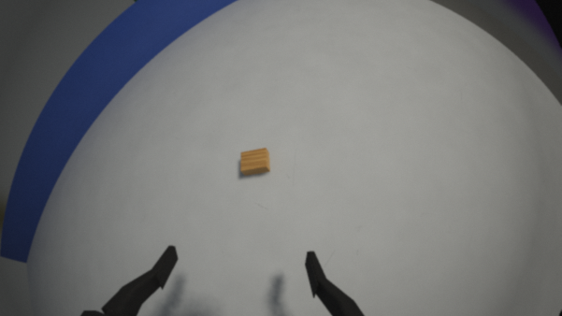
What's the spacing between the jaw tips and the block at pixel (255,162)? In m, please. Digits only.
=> 0.116
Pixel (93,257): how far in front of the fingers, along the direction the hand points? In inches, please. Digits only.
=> 4.4
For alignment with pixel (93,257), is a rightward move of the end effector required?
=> no
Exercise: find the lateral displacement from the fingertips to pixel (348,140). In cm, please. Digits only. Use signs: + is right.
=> +11.2
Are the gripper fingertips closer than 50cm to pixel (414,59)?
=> yes
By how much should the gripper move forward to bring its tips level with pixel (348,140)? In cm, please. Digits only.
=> 10.7
